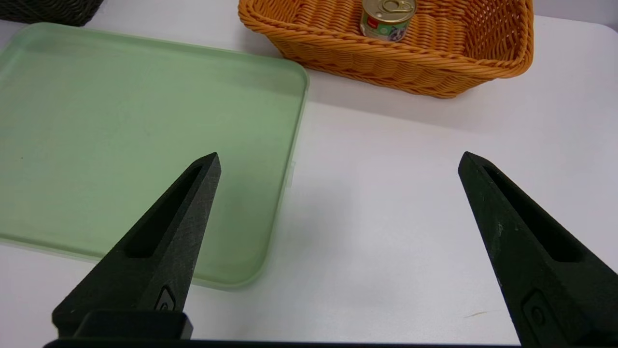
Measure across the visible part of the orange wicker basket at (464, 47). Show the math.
Physical span ≈ 26.2 cm
Edges: (278, 48), (532, 48)
Span in pixels = 532 - 278 = 254 px
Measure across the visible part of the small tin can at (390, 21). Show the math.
Physical span ≈ 5.8 cm
Edges: (360, 21), (410, 21)
Span in pixels = 410 - 360 = 50 px
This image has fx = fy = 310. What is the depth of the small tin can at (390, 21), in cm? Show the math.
Distance = focal length × physical span / span in pixels = 310 × 5.8 / 50 = 36.0 cm
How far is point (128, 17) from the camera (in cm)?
42.9
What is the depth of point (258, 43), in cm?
41.2
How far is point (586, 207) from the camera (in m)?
0.327
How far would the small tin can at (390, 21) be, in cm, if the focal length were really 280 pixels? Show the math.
Distance = focal length × physical span / span in pixels = 280 × 5.8 / 50 = 32.5 cm
